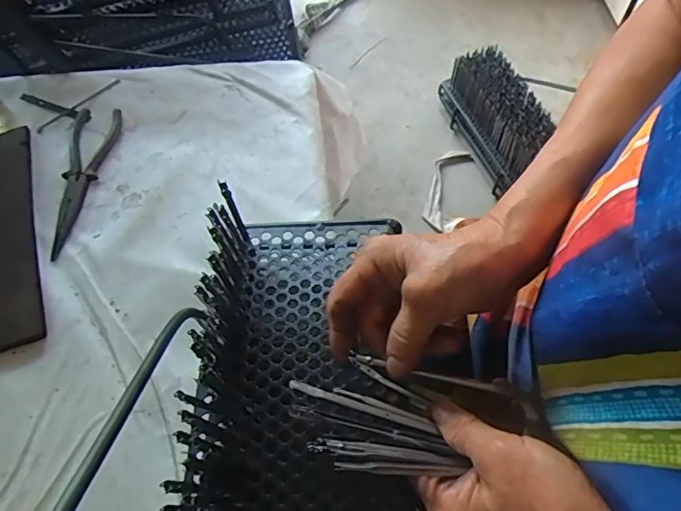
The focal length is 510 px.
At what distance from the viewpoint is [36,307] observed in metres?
0.467

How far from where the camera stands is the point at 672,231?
0.161 metres

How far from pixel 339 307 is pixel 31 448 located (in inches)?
11.80

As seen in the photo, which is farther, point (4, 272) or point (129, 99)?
point (129, 99)

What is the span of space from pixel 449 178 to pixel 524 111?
213 millimetres

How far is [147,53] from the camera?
2.419 ft

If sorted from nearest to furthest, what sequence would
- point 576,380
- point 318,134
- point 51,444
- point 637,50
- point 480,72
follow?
point 576,380 → point 637,50 → point 51,444 → point 318,134 → point 480,72

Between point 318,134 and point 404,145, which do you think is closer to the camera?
point 318,134

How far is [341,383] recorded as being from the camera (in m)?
0.347

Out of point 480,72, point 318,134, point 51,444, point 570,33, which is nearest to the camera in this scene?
point 51,444

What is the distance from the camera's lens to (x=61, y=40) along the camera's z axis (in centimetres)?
66.8

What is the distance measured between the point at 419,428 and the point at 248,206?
297 millimetres

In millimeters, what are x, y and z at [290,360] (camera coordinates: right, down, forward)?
(-35, 73, 359)

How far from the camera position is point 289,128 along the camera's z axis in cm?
57.4

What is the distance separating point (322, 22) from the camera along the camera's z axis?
4.906 feet

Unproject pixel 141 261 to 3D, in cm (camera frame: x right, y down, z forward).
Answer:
(-19.5, 0.6, 50.2)

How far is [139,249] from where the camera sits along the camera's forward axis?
0.508m

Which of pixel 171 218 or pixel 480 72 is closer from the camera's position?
pixel 171 218

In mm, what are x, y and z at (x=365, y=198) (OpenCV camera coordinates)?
(57, -129, 1175)

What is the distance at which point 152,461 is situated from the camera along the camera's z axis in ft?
1.361

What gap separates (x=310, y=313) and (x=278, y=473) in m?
0.109

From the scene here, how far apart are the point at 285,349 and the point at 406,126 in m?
1.026

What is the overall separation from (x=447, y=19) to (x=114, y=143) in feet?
3.929
